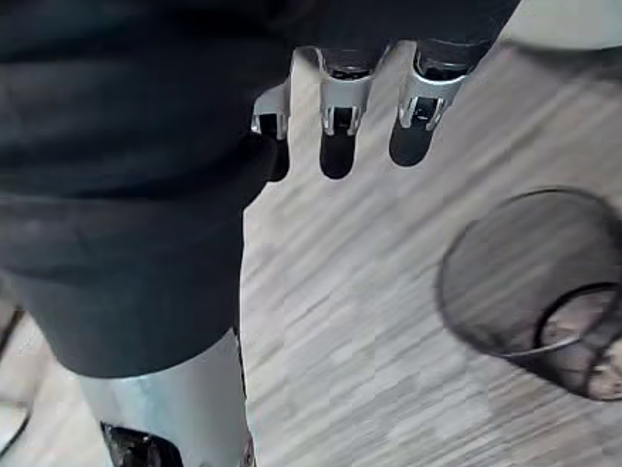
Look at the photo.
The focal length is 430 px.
The spot at pixel <504, 418> sits 64.1 cm from the camera.
The depth of the spot at pixel <344, 29> is 6.4 cm.
From the viewpoint of this photo, the spot at pixel <520, 183> is 82.6 cm away.
